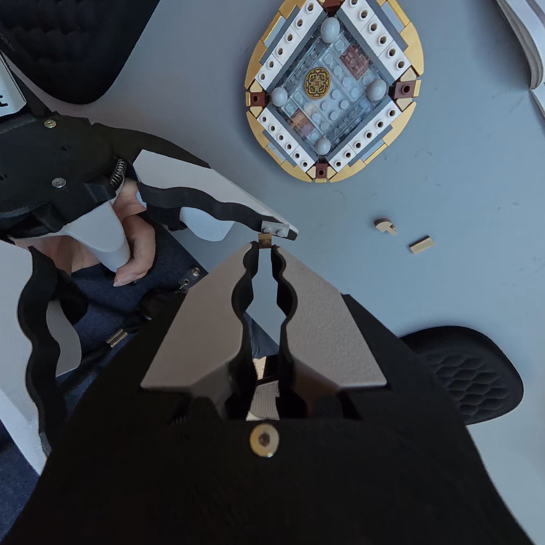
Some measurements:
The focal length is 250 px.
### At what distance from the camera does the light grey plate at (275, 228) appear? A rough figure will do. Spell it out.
six inches

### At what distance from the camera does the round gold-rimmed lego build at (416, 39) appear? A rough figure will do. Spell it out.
five inches

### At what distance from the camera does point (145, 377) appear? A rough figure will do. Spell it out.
three inches

